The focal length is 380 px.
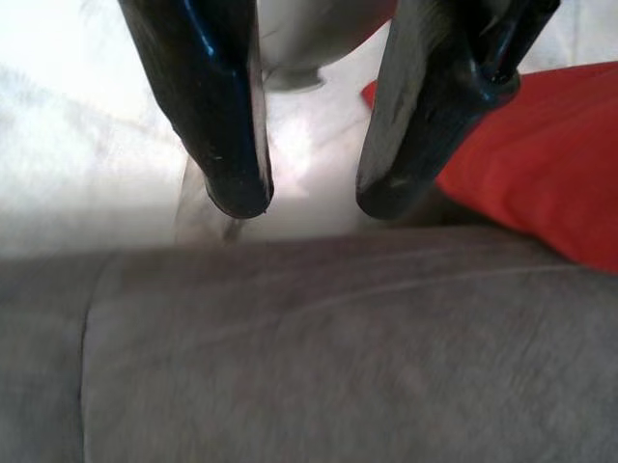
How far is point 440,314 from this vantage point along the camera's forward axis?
0.805 feet

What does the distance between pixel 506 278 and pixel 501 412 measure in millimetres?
89

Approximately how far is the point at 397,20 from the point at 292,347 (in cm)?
19.3

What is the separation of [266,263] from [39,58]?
0.502 metres

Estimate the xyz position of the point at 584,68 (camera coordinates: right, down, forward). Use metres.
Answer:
(0.231, -0.138, 0.322)

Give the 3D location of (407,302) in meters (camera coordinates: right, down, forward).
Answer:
(0.063, 0.047, 0.251)

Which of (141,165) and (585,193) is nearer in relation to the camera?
(585,193)

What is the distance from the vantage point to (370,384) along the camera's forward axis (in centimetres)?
22.2

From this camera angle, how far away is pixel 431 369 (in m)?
0.228

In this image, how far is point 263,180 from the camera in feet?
0.271

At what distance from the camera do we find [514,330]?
24.2cm

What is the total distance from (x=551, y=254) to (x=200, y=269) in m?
0.267

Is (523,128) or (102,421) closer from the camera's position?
(102,421)

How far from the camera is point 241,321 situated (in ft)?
0.787

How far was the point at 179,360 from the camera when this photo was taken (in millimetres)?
224

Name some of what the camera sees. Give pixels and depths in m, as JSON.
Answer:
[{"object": "red pillow", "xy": [540, 164], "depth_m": 0.289}]

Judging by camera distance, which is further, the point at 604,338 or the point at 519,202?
the point at 519,202

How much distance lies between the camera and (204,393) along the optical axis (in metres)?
0.216
